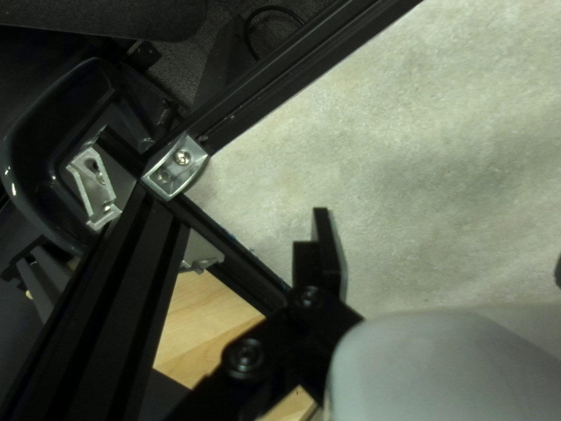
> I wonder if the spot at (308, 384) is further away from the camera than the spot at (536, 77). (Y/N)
N
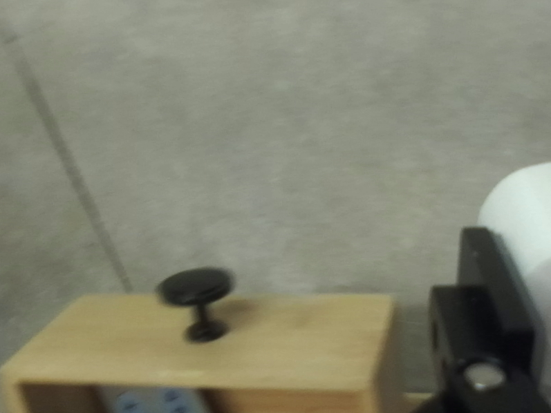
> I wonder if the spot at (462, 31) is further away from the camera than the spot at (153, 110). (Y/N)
N
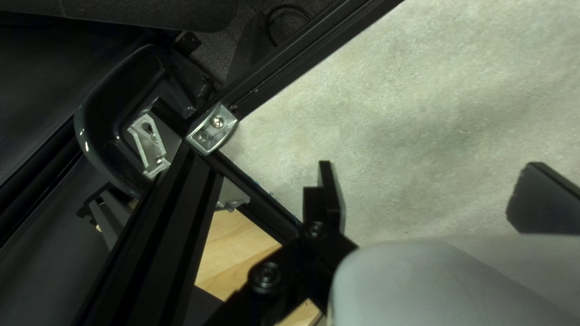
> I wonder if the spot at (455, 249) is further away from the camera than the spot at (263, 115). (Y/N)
N
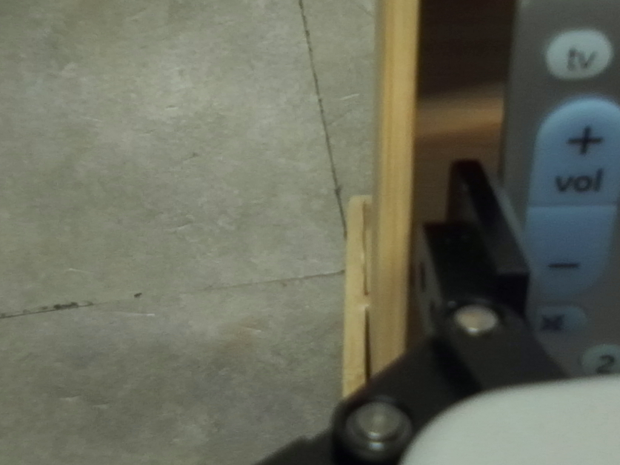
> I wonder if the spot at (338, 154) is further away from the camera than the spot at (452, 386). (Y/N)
Y
